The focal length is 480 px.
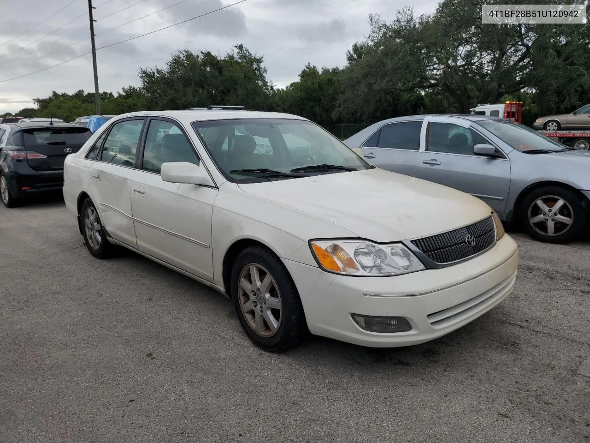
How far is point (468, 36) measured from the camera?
73.0 ft

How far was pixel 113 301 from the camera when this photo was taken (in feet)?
13.9

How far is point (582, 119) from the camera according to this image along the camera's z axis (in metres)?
18.6

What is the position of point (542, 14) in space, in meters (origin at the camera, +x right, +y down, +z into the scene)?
(10.67, -8.90, 20.73)

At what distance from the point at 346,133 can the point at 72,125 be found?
2093 cm

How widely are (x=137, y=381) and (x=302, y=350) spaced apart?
106 cm

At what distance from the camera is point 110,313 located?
3.98 meters

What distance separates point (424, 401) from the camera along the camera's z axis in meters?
2.64

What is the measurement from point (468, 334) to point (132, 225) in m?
3.04

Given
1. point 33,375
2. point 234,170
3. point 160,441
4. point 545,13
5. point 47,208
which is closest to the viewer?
point 160,441

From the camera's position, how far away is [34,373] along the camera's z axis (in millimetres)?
3068

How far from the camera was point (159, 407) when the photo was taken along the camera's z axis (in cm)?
267

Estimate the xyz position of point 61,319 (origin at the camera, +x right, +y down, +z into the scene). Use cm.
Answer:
(-189, 79, 388)

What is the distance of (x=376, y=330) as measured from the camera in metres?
2.73

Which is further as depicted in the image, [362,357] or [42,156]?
[42,156]

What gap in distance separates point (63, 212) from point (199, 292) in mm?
5411

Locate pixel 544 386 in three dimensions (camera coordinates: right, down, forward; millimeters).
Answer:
(1417, 940, 2732)

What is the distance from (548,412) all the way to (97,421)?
238 cm

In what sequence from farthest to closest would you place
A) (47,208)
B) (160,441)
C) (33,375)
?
(47,208) > (33,375) > (160,441)

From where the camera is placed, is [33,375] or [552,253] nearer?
[33,375]

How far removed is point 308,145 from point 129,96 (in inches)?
2232

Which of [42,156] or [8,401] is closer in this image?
[8,401]

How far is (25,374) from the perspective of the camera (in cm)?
306
